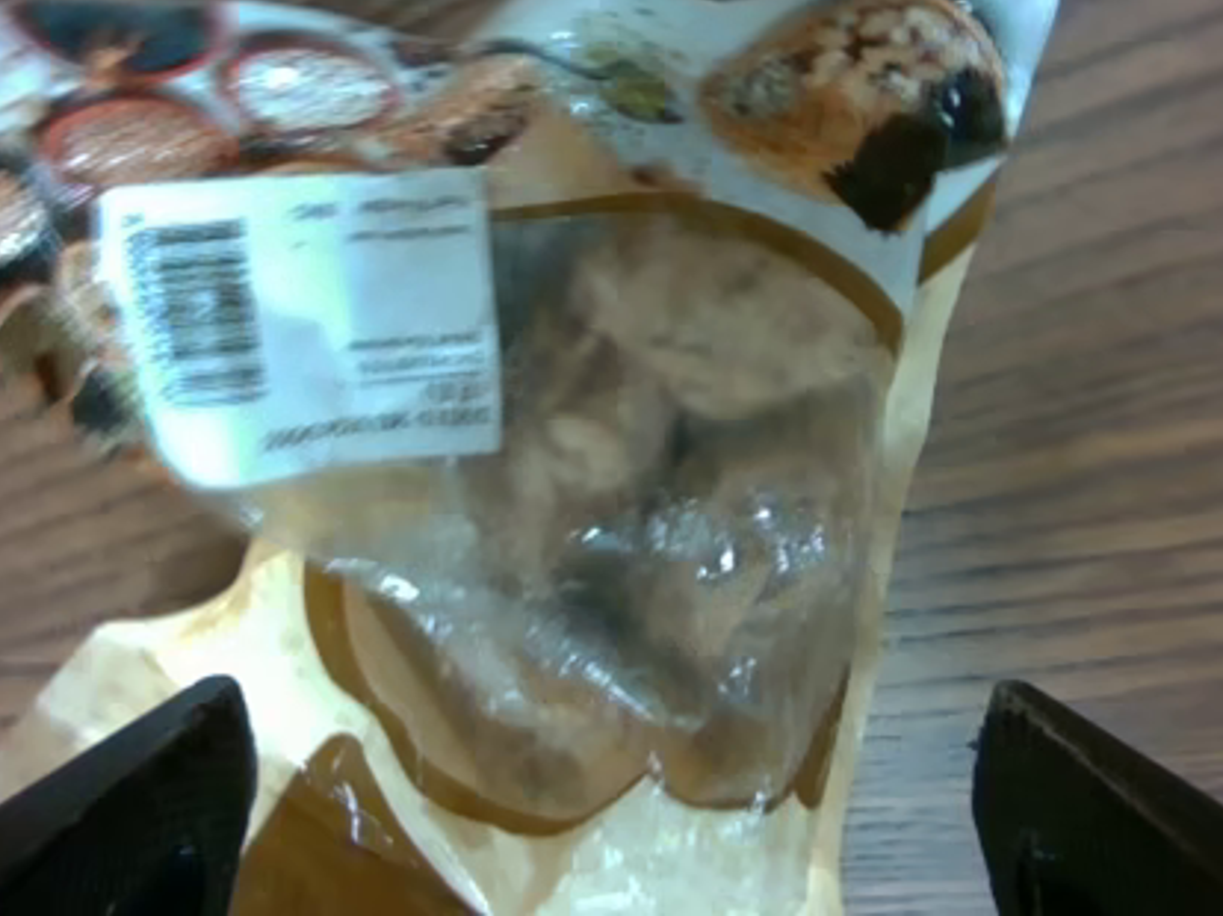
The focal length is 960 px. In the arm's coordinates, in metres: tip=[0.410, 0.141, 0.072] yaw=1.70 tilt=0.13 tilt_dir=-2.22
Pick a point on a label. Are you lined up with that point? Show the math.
Label: at (299, 282)
Going straight down, the gripper lands at: (651, 429)
Offset right in the image ≈ -0.044 m
Offset up in the image ≈ 0.035 m
Image right, in the arm's axes = (cos(yaw), sin(yaw)) = (cos(1.70), sin(1.70)) = (-0.129, 0.992)
Image up, in the arm's axes = (-sin(yaw), cos(yaw)) = (-0.992, -0.129)
Move = offset right × image right + offset up × image up = -0.044 × (-0.129, 0.992) + 0.035 × (-0.992, -0.129) = (-0.029, -0.048) m
New position = tip + move = (0.410, 0.141) + (-0.029, -0.048) = (0.381, 0.093) m
Length of the move = √((-0.029)² + (-0.048)²) = 0.056 m
Lined up (within 0.02 m)? 0.056 ≥ 0.02, so no
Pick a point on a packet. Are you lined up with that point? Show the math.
Packet: at (580, 249)
Going straight down, the gripper lands at: (651, 429)
Offset right in the image ≈ -0.009 m
Offset up in the image ≈ 0.037 m
Image right, in the arm's axes = (cos(yaw), sin(yaw)) = (cos(1.70), sin(1.70)) = (-0.129, 0.992)
Image up, in the arm's axes = (-sin(yaw), cos(yaw)) = (-0.992, -0.129)
Move = offset right × image right + offset up × image up = -0.009 × (-0.129, 0.992) + 0.037 × (-0.992, -0.129) = (-0.036, -0.014) m
New position = tip + move = (0.410, 0.141) + (-0.036, -0.014) = (0.374, 0.127) m
Length of the move = √((-0.036)² + (-0.014)²) = 0.039 m
Lined up (within 0.02 m)? 0.039 ≥ 0.02, so no
